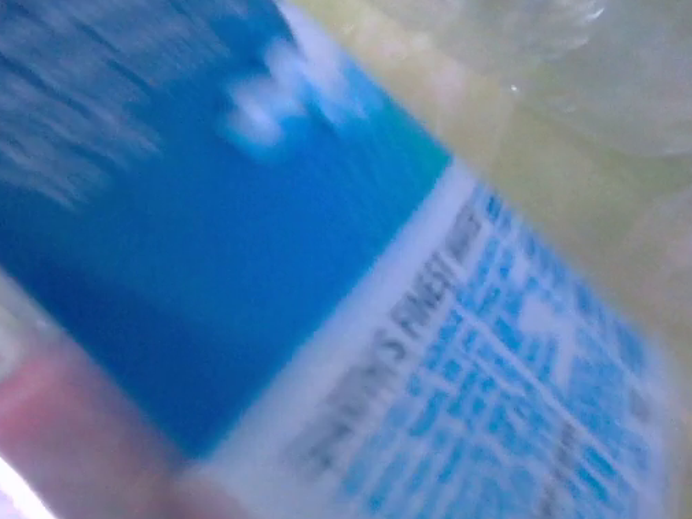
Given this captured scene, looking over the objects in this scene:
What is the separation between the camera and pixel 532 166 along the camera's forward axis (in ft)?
0.337

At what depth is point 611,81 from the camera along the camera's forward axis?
102 millimetres

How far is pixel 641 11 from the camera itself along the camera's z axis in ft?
0.331

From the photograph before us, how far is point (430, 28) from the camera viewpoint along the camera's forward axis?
95mm

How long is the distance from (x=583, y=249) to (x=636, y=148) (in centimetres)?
2.3

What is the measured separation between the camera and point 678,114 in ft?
0.347

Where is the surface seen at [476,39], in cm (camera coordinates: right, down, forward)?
(2.4, -4.1, 9.7)

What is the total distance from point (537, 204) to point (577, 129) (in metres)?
0.017

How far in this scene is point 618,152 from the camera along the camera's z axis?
10.5cm

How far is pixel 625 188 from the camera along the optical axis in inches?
4.20

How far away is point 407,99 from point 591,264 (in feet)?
0.165

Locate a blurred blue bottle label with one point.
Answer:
(240, 218)

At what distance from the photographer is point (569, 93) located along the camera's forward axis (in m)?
0.101

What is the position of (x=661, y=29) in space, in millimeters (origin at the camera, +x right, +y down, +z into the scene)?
(62, -45, 102)
